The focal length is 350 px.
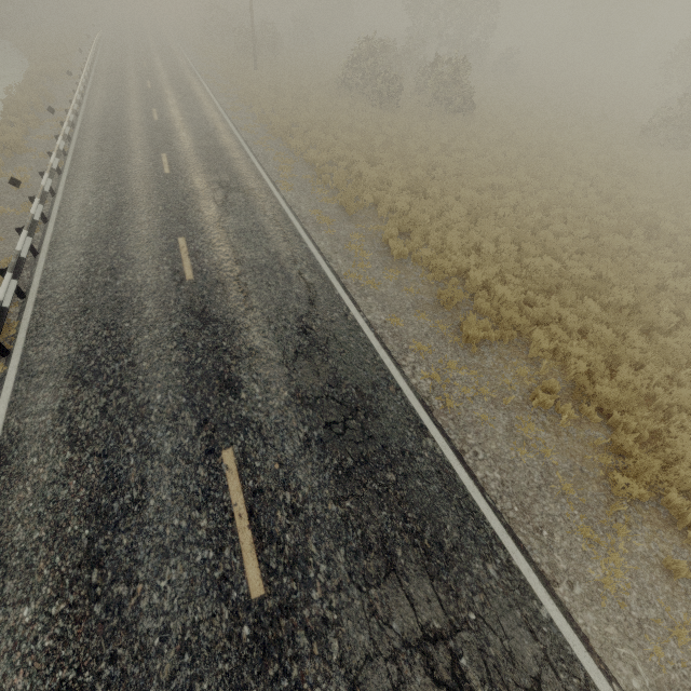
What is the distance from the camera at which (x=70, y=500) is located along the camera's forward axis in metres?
5.29

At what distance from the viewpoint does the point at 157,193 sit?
40.5ft

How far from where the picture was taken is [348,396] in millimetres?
6887

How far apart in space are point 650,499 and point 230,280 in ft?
32.8

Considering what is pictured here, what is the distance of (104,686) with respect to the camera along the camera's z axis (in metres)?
3.94

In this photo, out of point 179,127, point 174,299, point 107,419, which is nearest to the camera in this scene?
point 107,419

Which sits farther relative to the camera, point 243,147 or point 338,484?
point 243,147

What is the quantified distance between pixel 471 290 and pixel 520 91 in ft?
102

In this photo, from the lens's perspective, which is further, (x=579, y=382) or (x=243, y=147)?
(x=243, y=147)

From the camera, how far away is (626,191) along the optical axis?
1480 centimetres

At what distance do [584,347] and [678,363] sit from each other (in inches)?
79.3

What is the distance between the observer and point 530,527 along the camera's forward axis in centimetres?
560

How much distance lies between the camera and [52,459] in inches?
225

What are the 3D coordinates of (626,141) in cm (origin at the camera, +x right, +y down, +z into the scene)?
(1696, -1227, 2083)

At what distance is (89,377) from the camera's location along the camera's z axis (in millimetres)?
6848

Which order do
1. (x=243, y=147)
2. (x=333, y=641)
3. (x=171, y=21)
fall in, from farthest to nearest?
(x=171, y=21)
(x=243, y=147)
(x=333, y=641)

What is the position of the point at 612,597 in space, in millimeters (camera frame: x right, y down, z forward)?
(3882, 3663, 5020)

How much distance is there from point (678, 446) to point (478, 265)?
677cm

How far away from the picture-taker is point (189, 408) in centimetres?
644

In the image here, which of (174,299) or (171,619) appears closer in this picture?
(171,619)
